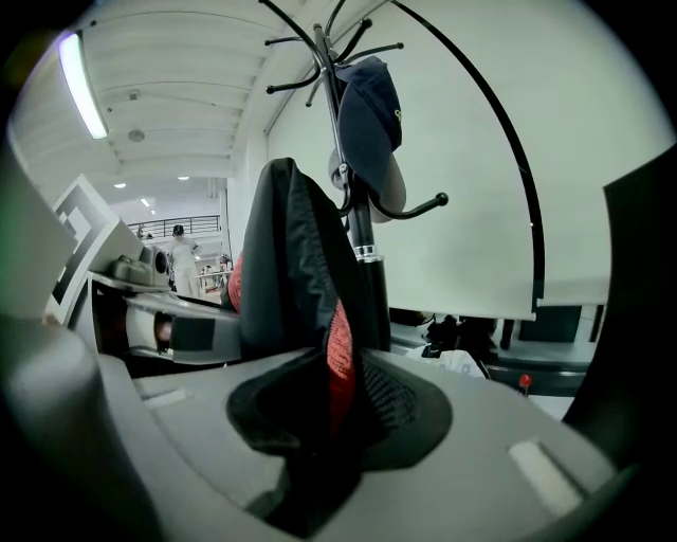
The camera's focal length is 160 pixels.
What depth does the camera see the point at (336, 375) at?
91 mm.
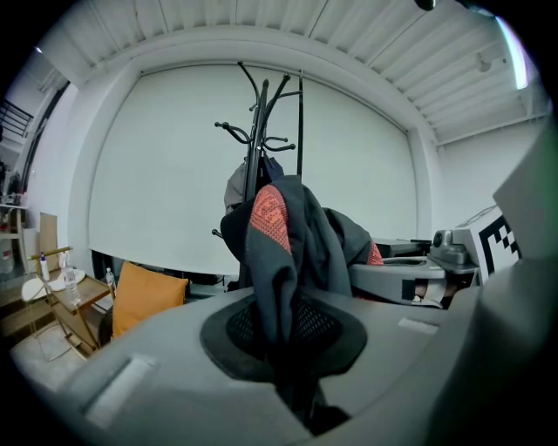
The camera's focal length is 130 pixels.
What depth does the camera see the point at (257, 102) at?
408 mm.
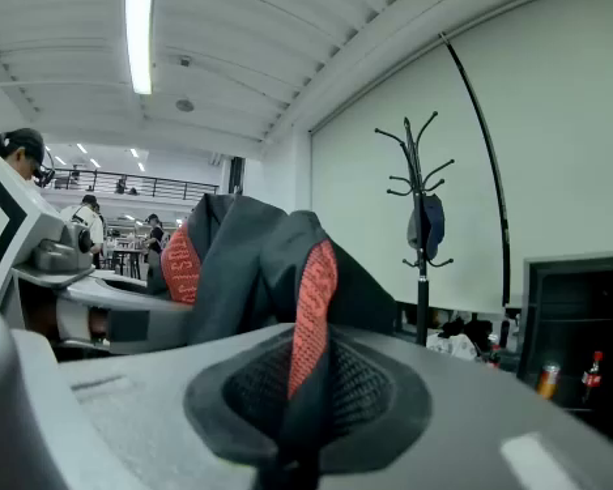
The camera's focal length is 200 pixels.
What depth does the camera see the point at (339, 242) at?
1814 mm.
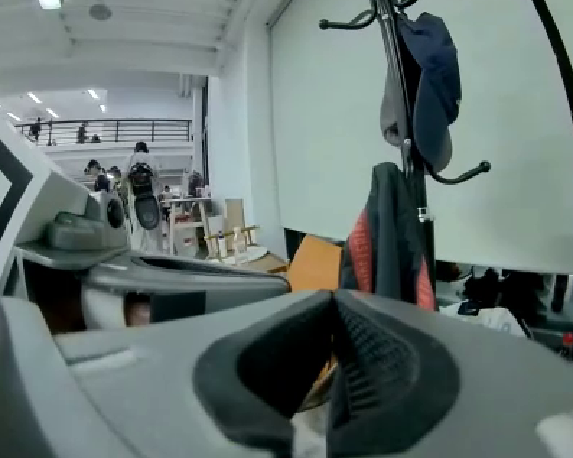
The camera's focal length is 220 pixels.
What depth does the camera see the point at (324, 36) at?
931 mm.
